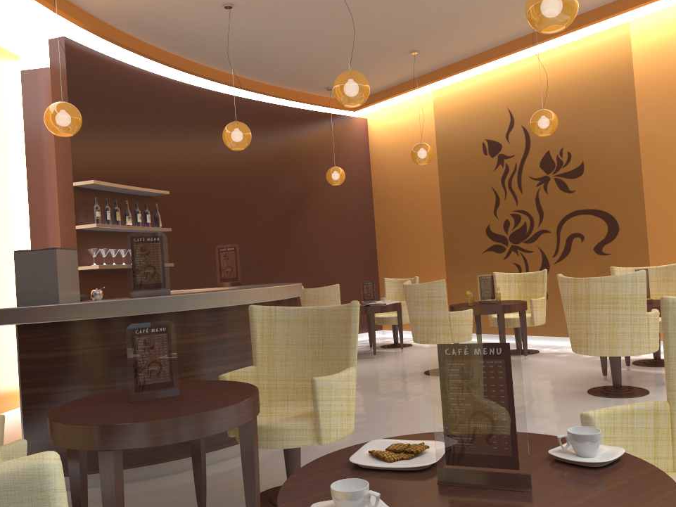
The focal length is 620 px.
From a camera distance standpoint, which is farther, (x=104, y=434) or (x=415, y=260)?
(x=415, y=260)

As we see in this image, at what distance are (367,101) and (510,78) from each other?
2.49m

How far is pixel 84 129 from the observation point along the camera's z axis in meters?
6.64

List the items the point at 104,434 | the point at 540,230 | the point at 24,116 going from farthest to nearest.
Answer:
1. the point at 540,230
2. the point at 24,116
3. the point at 104,434

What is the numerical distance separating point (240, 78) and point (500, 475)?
8.17 meters

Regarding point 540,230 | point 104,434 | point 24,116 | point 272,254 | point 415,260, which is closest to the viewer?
point 104,434

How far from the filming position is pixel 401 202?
10350 mm

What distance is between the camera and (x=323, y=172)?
10178 mm

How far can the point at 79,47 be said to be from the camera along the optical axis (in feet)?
21.9

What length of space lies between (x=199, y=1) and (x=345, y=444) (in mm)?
4626

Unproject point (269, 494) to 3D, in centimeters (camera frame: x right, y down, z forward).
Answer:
(-37, 129, 334)

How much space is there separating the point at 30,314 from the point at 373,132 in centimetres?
794

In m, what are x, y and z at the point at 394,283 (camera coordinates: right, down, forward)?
(0.88, 0.47, 9.63)

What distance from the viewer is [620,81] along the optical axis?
24.5 feet

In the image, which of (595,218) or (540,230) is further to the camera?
(540,230)

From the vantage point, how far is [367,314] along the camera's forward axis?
8.99m

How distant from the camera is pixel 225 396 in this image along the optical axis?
2651 millimetres

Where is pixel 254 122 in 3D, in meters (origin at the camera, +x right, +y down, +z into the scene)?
(-1.23, -1.95, 9.25)

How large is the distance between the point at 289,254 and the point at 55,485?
29.4 ft

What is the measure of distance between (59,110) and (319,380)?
363cm

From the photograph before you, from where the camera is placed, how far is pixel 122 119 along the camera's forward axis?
7.23m

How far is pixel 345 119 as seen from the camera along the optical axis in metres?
10.6

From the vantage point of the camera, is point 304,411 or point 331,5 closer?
point 304,411
